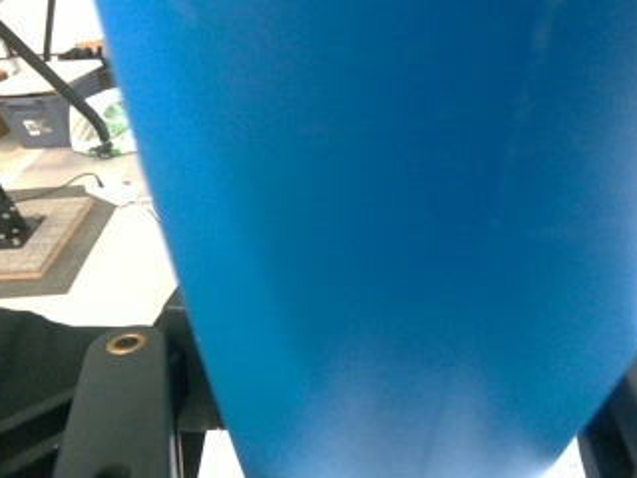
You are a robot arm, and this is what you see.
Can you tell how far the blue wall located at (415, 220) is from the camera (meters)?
0.046
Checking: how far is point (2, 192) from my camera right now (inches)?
67.4
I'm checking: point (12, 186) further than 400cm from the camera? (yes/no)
No.
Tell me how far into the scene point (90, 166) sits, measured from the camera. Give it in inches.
87.3
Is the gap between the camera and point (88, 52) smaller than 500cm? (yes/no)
Yes.
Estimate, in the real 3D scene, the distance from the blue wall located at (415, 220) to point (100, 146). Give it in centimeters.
270.6
